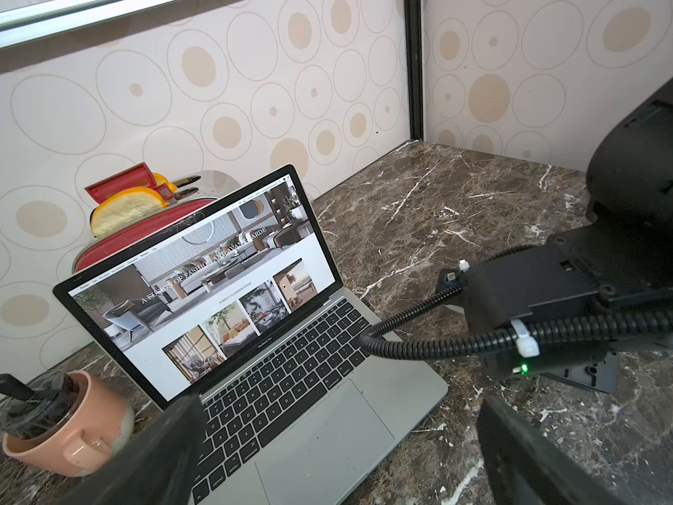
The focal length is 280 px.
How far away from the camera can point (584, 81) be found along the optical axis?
53.9cm

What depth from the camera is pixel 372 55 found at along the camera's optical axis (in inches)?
28.10

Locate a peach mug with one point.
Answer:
[69, 432]

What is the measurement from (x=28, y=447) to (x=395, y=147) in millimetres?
911

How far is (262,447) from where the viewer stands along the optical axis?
0.325 m

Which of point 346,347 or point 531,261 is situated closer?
point 531,261

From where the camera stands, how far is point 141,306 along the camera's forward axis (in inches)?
13.19

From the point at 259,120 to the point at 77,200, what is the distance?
354 mm

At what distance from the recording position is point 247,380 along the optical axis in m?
0.389

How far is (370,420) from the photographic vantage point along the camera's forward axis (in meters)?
0.318

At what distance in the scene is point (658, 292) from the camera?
131 millimetres

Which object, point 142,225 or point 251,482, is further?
point 142,225

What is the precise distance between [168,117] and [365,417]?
22.15 inches

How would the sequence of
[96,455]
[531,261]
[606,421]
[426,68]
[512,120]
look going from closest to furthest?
[531,261], [606,421], [96,455], [512,120], [426,68]

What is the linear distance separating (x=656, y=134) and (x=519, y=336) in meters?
0.103

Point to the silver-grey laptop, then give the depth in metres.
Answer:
(287, 394), 0.362 metres

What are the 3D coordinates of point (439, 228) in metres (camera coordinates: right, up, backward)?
(0.195, 0.042, -0.533)

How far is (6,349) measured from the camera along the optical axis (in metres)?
0.489

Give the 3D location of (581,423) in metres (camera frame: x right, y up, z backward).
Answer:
(0.244, -0.159, -0.279)
